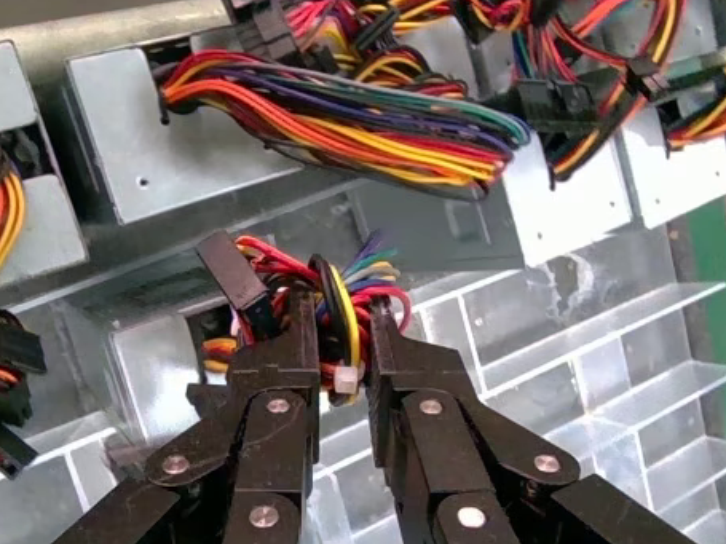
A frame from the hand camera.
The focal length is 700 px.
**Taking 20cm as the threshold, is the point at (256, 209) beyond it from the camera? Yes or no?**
yes

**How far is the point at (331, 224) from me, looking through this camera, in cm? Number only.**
46

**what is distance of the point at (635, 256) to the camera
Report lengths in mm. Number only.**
619

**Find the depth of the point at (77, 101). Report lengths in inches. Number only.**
10

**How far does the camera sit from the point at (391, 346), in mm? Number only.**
141

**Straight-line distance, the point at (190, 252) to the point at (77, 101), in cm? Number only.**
16

